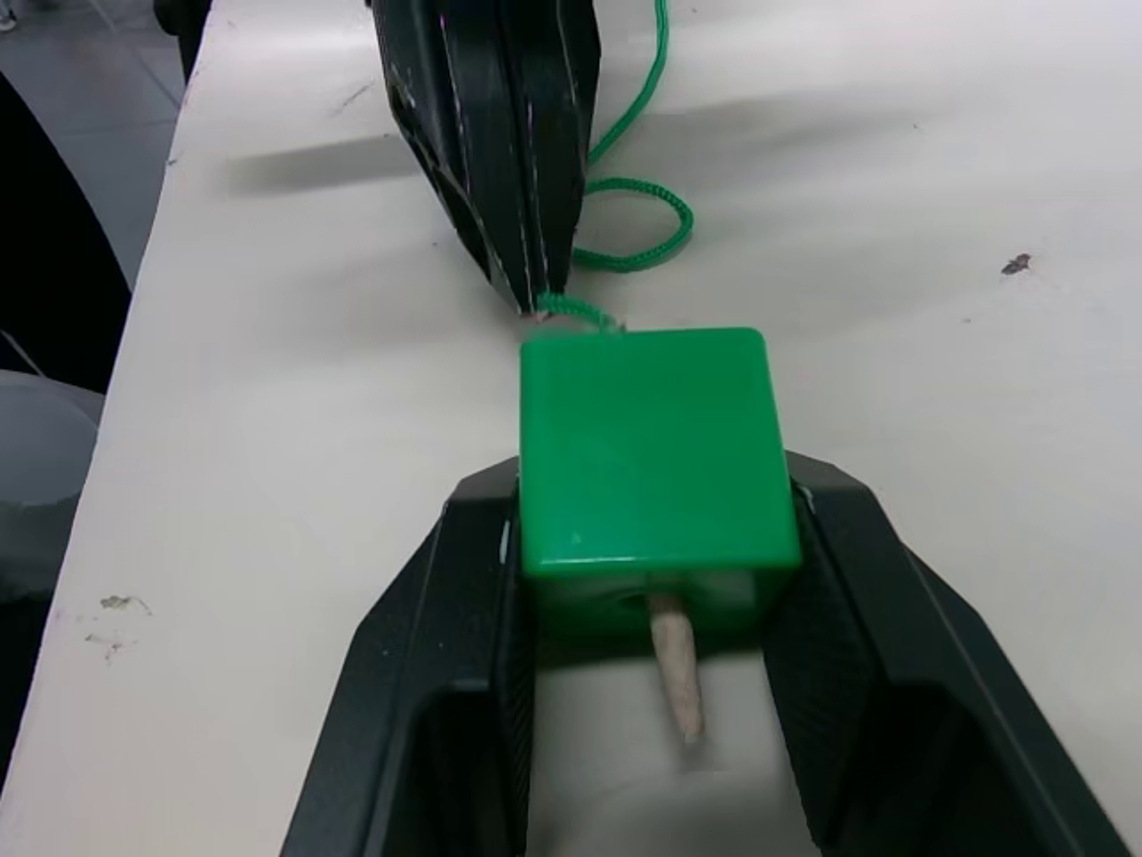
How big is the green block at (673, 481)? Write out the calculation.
Actual size ≈ 2.7 cm
Endpoints: (522, 487), (788, 478)
Size in the image = √((788 − 522)² + (487 − 478)²) = 266 px
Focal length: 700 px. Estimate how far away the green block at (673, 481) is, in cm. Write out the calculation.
Distance = focal length × actual size ÷ size in the image = 700 × 2.7 ÷ 266 = 7.1 cm
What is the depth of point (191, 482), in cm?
10.6
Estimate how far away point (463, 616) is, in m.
0.064
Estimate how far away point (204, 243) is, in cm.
14.0
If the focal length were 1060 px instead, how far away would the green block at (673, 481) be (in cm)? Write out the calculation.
Distance = focal length × actual size ÷ size in the image = 1060 × 2.7 ÷ 266 = 10.8 cm
